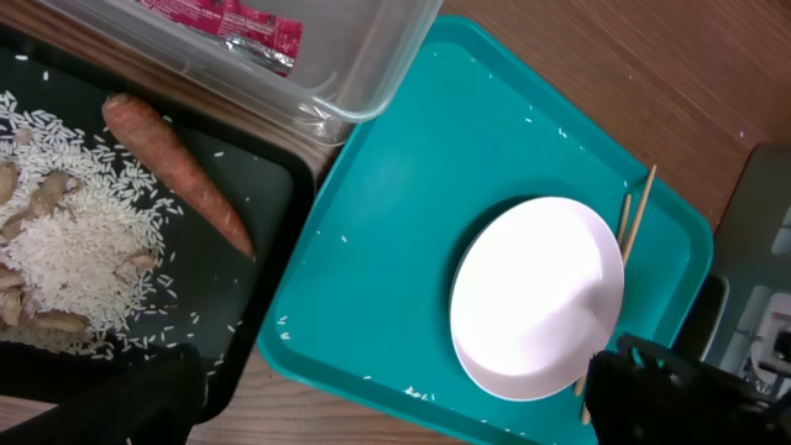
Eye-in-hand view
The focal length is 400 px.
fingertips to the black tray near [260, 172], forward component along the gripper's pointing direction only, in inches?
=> 7.7 inches
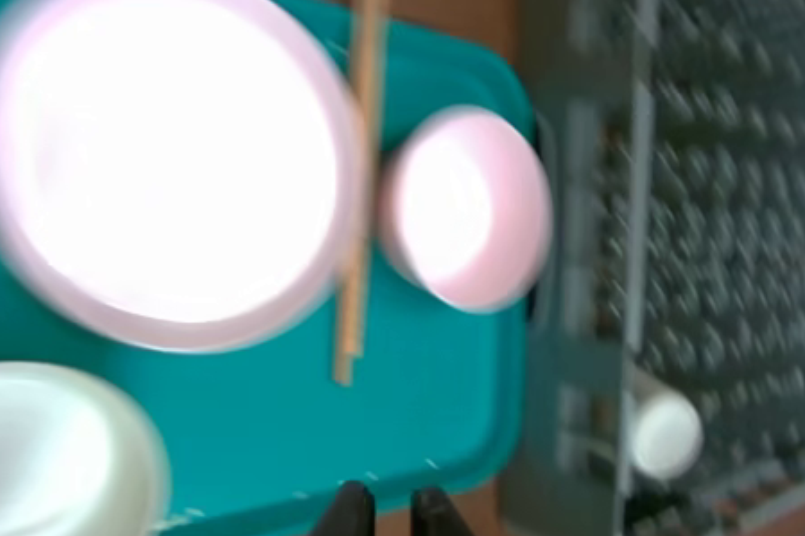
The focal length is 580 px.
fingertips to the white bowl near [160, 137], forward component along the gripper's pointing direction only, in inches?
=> 8.9 inches
